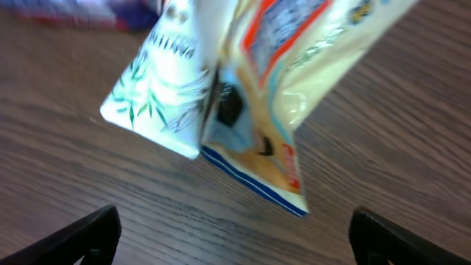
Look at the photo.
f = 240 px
**Question:** Is the yellow packet less than 90 mm from the gripper's fingertips? (Y/N)
**Answer:** N.

